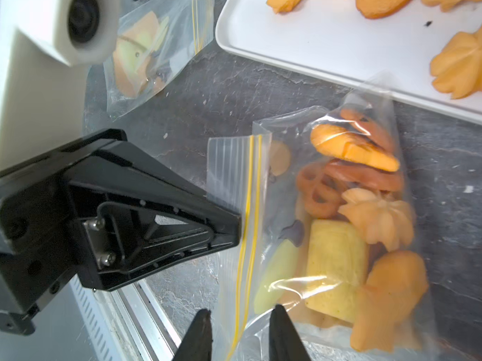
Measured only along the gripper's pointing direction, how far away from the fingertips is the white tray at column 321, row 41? The white tray at column 321, row 41 is 0.19 m ahead.
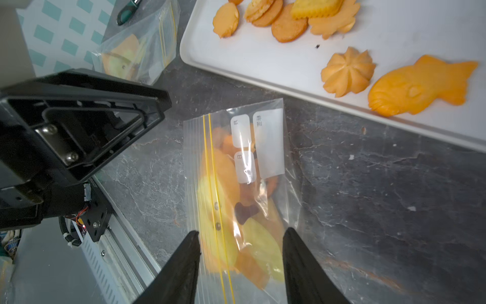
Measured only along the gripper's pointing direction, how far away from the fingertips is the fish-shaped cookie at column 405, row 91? The fish-shaped cookie at column 405, row 91 is 0.07 m ahead.
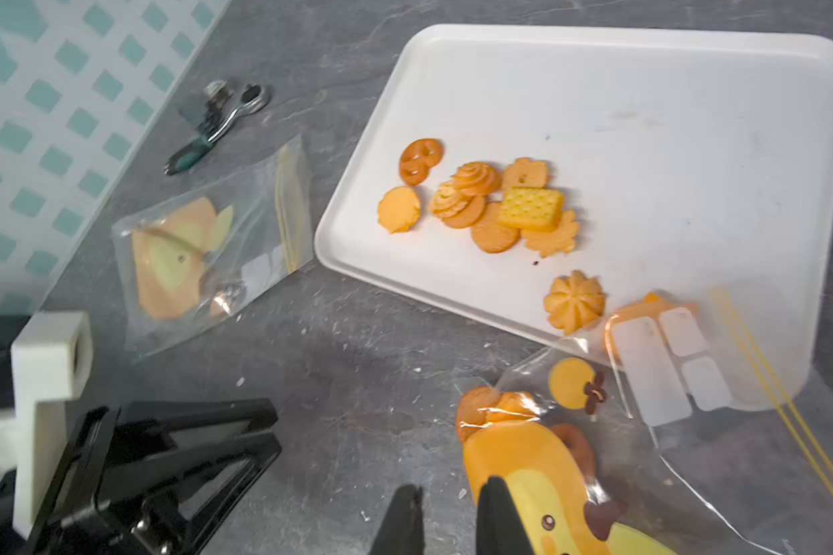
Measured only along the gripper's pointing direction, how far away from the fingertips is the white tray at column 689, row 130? The white tray at column 689, row 130 is 0.30 m ahead.
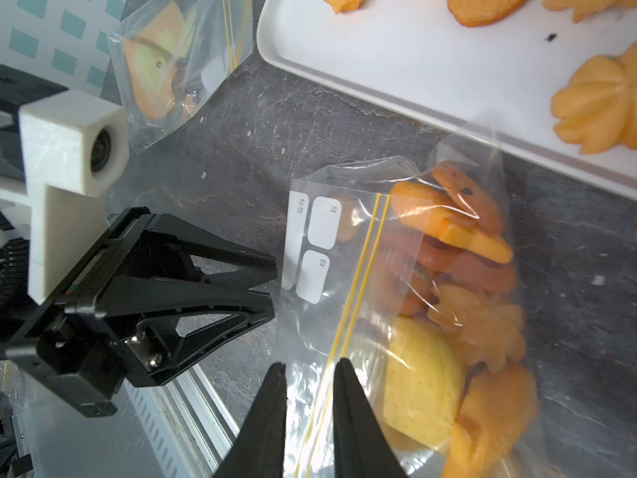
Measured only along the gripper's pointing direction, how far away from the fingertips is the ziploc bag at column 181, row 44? The ziploc bag at column 181, row 44 is 0.31 m ahead.
